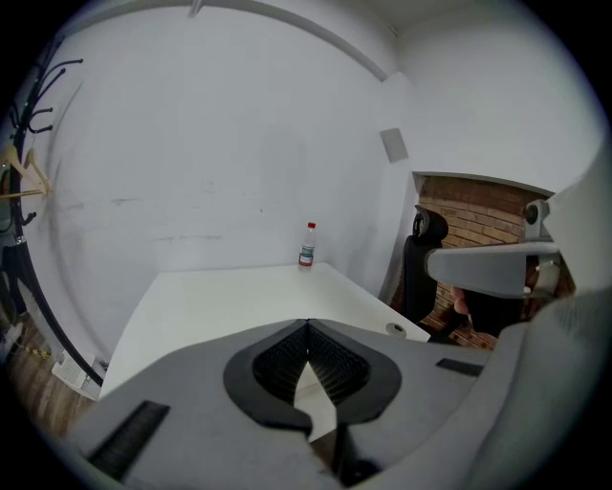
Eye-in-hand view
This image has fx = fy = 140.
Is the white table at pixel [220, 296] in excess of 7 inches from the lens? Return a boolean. true
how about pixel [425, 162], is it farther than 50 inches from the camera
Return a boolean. false
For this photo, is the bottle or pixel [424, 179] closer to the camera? bottle
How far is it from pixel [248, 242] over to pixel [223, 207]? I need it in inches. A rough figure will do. 7
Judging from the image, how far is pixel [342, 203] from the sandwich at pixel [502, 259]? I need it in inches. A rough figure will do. not in view
